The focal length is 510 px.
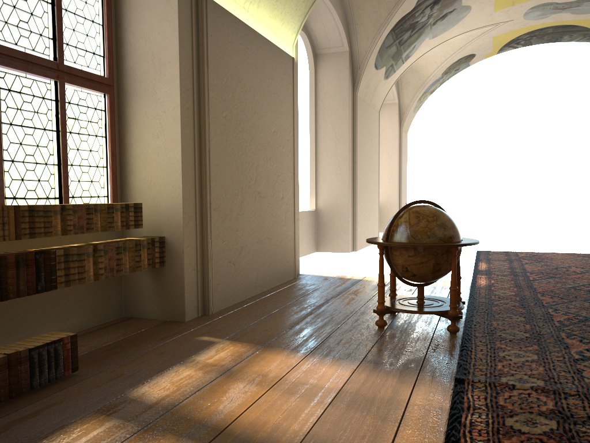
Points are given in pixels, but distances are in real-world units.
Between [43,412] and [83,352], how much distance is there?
1408 millimetres

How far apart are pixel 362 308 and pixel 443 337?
158 cm

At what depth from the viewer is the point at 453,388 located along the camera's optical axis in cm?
388

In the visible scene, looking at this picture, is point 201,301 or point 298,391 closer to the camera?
point 298,391

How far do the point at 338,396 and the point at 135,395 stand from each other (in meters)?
1.53

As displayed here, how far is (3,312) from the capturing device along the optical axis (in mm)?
4852

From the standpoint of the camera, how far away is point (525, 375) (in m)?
4.16

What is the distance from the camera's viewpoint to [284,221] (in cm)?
891

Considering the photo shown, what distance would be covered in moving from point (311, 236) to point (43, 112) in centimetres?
880

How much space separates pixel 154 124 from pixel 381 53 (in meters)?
9.35

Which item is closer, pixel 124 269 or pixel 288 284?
pixel 124 269

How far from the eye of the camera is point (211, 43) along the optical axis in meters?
6.45

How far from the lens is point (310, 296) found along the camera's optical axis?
7.64m

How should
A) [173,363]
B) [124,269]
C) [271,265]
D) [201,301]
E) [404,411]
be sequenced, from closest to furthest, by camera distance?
[404,411], [173,363], [124,269], [201,301], [271,265]

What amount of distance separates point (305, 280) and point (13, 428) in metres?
6.21

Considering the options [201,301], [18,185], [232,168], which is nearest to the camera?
[18,185]

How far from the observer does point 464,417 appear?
3.38 m

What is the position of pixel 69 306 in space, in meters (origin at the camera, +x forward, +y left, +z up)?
(5.62, 2.48, -0.82)

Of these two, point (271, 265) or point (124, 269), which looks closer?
point (124, 269)

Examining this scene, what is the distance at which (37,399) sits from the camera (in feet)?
12.5

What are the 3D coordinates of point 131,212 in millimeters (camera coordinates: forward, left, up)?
(5583, 1791, 209)

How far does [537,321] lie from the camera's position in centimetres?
592

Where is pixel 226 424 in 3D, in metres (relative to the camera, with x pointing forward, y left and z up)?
(3.37, 0.45, -1.27)
